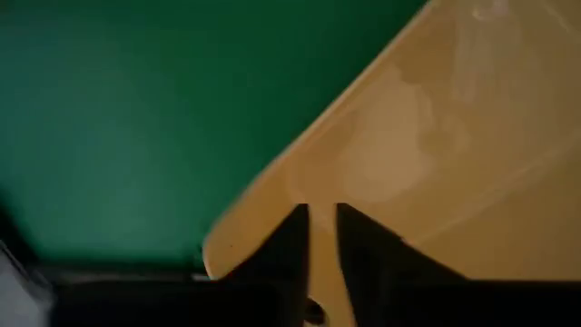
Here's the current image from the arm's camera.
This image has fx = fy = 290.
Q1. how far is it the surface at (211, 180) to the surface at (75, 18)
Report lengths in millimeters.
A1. 178 mm

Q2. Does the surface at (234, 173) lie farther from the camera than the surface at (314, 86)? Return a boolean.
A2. true

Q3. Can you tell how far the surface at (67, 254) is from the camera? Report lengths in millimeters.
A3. 401 mm

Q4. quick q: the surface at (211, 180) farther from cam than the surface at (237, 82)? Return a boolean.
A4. true

